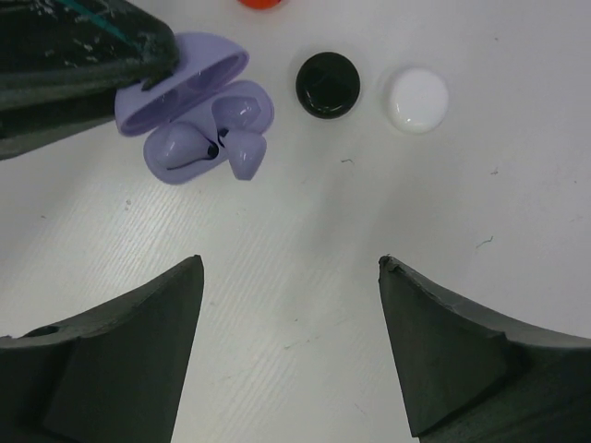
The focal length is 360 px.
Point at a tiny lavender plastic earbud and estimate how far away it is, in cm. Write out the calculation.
Location: (187, 147)
Edge pixels: (170, 169), (200, 133)
Apparent size = sqrt((200 - 170)**2 + (169 - 133)**2) = 47 px
Real size ~ 1.6 cm
Depth = focal length * real size / apparent size = 360 * 1.6 / 47 = 12.3 cm
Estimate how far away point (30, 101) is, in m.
0.092
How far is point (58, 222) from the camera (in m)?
0.282
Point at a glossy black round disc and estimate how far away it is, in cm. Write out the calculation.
Location: (327, 83)
Edge pixels: (328, 52), (328, 118)
Apparent size = 118 - 52 = 66 px
Real size ~ 4.9 cm
Depth = focal length * real size / apparent size = 360 * 4.9 / 66 = 26.7 cm
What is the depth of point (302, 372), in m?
0.302
